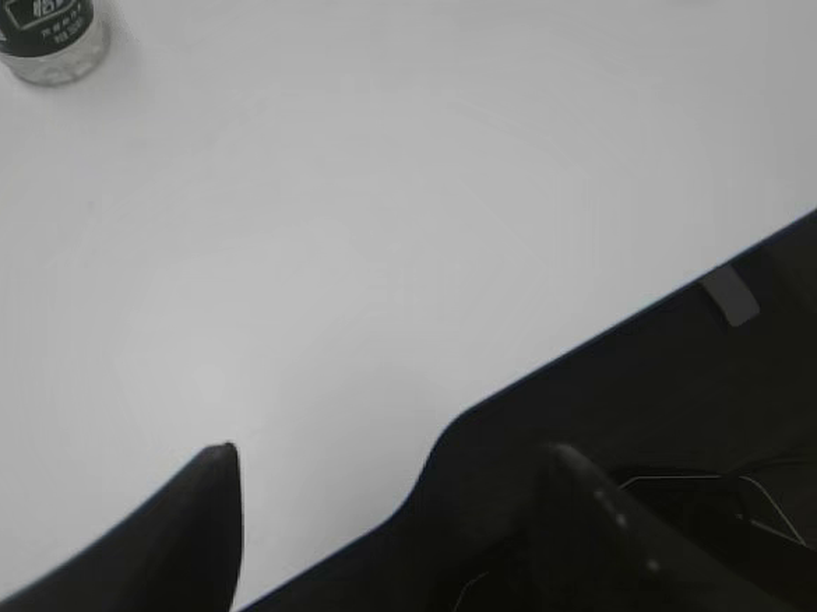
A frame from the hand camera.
The horizontal offset in the image from the tool tip to the bottle at (x=52, y=42) is 17 cm to the left.
Measured along the approach axis, the fingertips are short of the bottle at (x=52, y=42) by 28 cm.
